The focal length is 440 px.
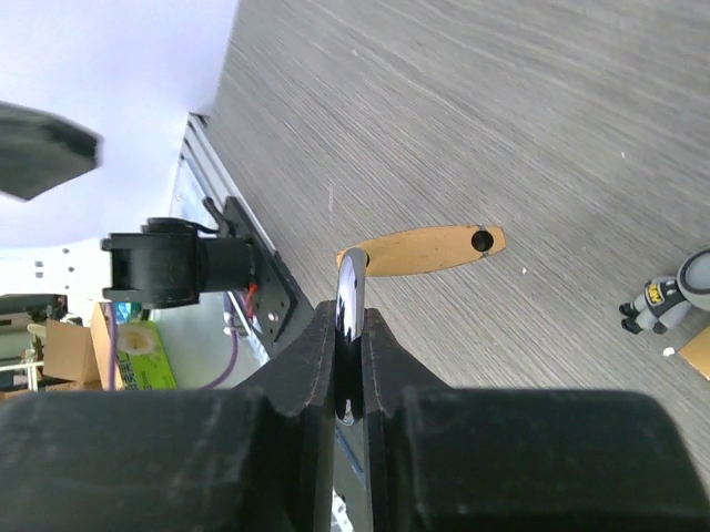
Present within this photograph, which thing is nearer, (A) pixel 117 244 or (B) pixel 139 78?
(A) pixel 117 244

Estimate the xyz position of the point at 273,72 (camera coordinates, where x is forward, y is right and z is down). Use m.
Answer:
(0.473, -0.091, -0.211)

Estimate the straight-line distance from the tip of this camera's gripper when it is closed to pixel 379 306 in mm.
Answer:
201

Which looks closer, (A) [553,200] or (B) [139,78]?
(A) [553,200]

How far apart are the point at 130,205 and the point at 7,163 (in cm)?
67.0

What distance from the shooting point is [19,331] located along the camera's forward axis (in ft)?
8.891

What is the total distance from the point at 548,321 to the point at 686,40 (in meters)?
0.145

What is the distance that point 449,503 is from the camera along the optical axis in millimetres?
30

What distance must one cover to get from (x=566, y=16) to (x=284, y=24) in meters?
0.314

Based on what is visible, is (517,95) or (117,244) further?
(117,244)

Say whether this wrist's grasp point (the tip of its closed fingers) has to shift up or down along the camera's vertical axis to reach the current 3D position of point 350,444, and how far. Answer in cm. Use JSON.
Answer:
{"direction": "down", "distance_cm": 14.1}

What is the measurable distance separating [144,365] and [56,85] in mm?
457

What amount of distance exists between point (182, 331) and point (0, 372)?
2641 millimetres

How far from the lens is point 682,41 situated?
0.190 metres

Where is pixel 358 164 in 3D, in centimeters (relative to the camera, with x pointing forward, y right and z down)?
(36.5, 0.2, -8.5)

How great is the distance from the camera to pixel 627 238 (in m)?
0.209

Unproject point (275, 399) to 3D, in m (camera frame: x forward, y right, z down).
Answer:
(0.071, -0.013, 0.022)

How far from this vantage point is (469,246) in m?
0.166

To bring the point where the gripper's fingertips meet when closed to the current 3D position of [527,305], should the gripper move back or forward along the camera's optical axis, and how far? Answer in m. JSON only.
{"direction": "forward", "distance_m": 0.101}

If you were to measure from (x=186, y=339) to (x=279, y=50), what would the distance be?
48.4 cm

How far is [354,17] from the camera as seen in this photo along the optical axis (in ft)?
1.190

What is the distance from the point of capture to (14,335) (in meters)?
2.696

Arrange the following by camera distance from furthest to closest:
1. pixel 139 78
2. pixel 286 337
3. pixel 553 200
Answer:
pixel 139 78, pixel 286 337, pixel 553 200

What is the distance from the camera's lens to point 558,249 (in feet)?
0.772

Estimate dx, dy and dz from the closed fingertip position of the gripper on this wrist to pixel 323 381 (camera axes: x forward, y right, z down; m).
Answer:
(-0.065, -0.004, 0.004)

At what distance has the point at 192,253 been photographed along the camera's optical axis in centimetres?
43.4

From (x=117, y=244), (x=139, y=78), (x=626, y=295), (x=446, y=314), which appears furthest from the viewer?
(x=139, y=78)
